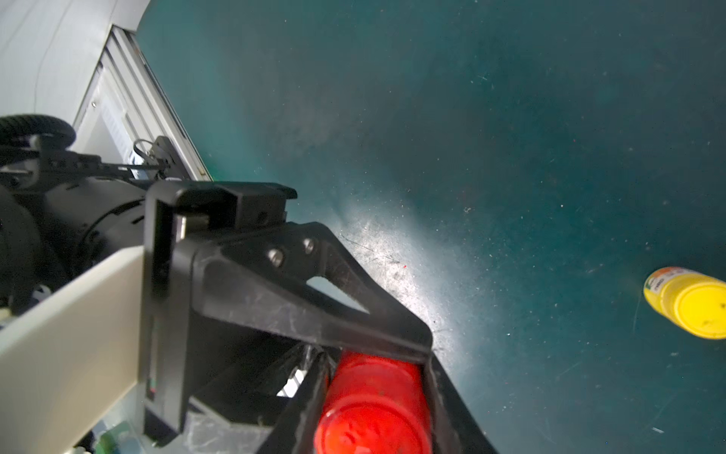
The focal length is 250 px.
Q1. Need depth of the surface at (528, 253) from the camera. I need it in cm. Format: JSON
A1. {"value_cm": 22.0}

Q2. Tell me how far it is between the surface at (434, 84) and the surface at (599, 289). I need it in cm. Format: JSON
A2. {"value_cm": 21.4}

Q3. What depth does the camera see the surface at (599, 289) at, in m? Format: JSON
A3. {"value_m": 0.202}

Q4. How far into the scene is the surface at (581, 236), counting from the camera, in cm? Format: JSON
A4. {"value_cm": 20.4}

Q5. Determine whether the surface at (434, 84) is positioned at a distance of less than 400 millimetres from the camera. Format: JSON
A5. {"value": true}

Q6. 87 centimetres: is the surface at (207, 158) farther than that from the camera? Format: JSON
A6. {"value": false}

